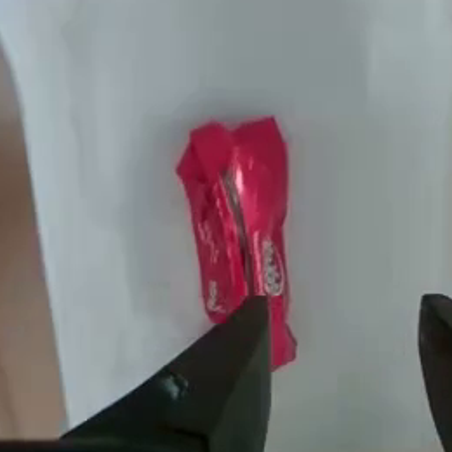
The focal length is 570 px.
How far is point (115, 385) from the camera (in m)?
0.185
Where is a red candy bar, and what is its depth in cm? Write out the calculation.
Position in the image: (233, 171)
Opposite edges: (196, 246), (283, 242)
Span in the image = √((283 − 196)² + (246 − 242)²) = 87 px
Real span ≈ 2.6 cm
Distance = focal length × real span / span in the image = 570 × 2.6 / 87 = 17.0 cm
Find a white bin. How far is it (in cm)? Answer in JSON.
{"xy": [451, 44], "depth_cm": 19.0}
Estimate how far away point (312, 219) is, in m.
0.191
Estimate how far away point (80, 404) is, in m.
0.185
